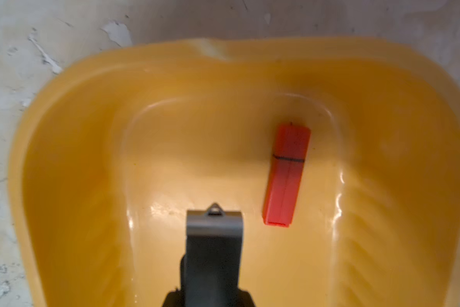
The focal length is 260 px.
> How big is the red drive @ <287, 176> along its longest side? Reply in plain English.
Approximately 55 mm.
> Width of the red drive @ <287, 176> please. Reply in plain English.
I'd put it at 17 mm.
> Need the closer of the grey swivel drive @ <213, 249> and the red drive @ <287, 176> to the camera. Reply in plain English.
The grey swivel drive is the nearer one.
